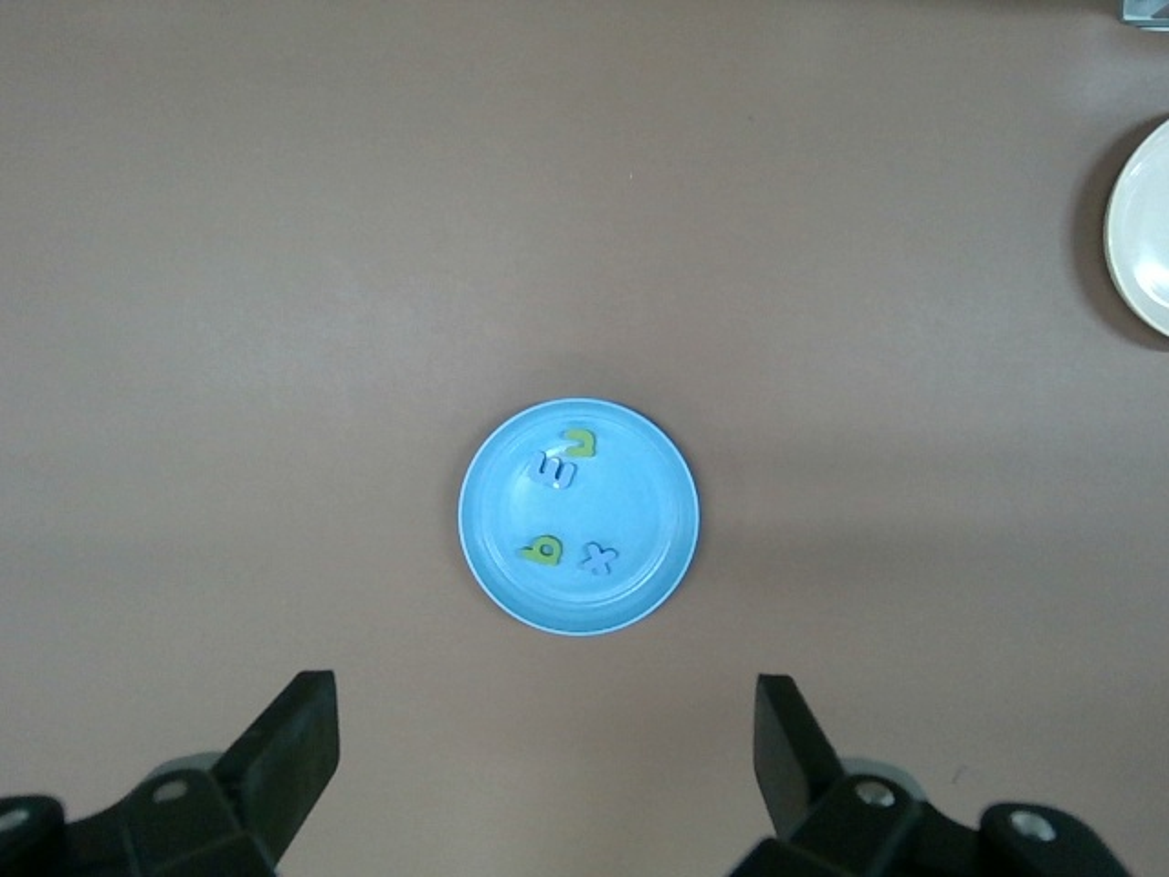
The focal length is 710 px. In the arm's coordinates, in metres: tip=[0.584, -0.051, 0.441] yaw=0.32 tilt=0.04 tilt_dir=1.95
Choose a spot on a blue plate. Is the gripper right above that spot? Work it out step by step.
Blue plate: pixel (578, 503)
Going straight down, the gripper lands at: (581, 496)
Offset right in the image ≈ -0.002 m
Offset up in the image ≈ -0.007 m
Image right, in the arm's axes = (cos(yaw), sin(yaw)) = (cos(0.32), sin(0.32)) = (0.949, 0.315)
Image up, in the arm's axes = (-sin(yaw), cos(yaw)) = (-0.315, 0.949)
Move = offset right × image right + offset up × image up = -0.002 × (0.949, 0.315) + (-0.007) × (-0.315, 0.949) = (0.000, -0.007) m
Goal = tip + move = (0.584, -0.051) + (0.000, -0.007) = (0.584, -0.058) m
Distance to move = √(0.000² + (-0.007)²) = 0.007 m
Lined up (within 0.02 m)? 0.007 < 0.02, so yes
